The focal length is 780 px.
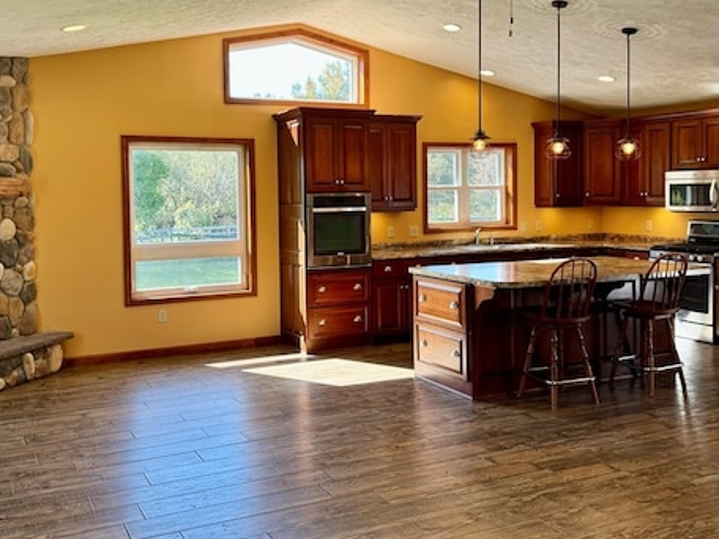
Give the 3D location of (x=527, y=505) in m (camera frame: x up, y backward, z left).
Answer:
(-1.13, -3.85, -0.81)

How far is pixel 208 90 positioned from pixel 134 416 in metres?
3.42

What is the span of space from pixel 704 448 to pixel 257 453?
102 inches

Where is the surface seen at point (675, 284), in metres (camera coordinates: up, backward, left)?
(-0.11, -5.95, -2.38)

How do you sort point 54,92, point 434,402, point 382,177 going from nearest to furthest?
1. point 434,402
2. point 54,92
3. point 382,177

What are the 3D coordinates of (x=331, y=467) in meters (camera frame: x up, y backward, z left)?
(-1.09, -4.38, 0.15)

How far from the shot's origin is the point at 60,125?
6794 mm

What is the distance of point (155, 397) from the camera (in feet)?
19.4

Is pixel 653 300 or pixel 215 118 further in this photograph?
pixel 215 118

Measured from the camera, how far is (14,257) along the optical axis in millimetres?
6584

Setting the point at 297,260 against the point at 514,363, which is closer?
the point at 514,363

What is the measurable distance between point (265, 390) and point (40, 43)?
3.23 meters

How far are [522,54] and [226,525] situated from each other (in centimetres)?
564

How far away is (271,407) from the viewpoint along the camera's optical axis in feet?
18.4

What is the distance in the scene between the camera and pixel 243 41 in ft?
25.0

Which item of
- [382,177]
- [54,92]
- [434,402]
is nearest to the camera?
[434,402]

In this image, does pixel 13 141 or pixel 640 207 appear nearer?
pixel 13 141

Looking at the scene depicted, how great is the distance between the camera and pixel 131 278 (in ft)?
23.7

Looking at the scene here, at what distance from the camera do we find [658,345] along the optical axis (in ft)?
20.6

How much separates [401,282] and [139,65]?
3280 mm

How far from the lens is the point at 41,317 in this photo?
682 centimetres

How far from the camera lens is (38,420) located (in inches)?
210

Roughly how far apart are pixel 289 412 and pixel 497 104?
505 centimetres
